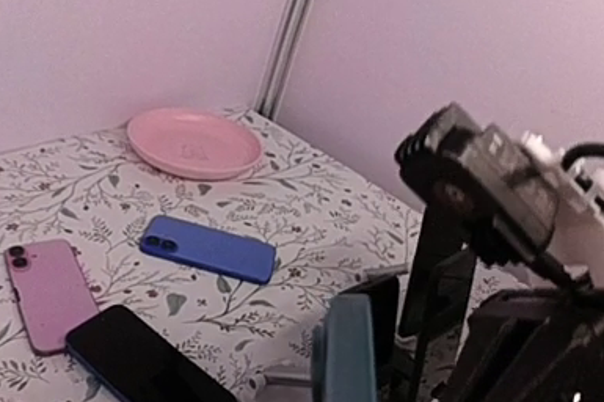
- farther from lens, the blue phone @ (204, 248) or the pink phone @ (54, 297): the blue phone
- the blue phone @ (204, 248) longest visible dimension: 14.5 cm
